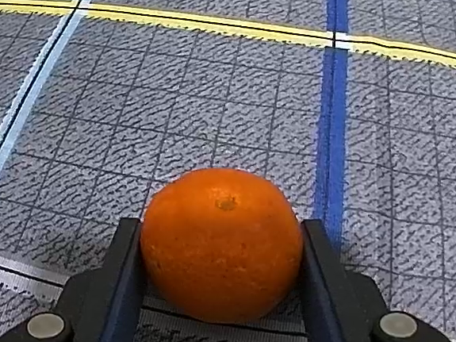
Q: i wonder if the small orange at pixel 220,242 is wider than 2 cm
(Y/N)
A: Y
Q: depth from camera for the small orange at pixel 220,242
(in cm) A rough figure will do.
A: 10 cm
